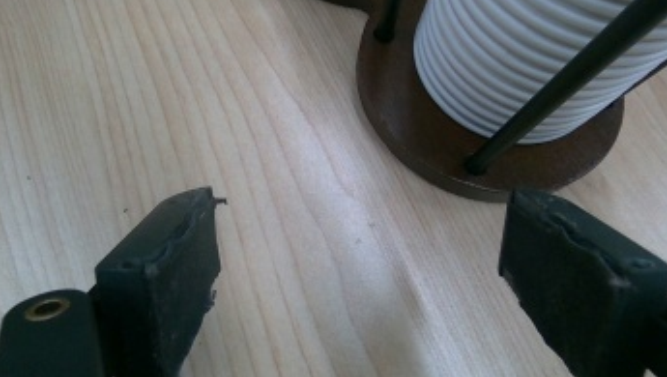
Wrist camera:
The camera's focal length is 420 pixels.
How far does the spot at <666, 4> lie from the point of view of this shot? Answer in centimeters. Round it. Looks like 7cm.
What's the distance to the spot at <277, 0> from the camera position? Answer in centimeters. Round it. Around 19cm.
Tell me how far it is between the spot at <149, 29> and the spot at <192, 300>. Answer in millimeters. Roughly 140mm.
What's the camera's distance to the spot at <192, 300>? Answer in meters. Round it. Approximately 0.08m.
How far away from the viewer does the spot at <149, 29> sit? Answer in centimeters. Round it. Maybe 18cm.
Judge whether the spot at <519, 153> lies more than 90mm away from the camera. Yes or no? yes
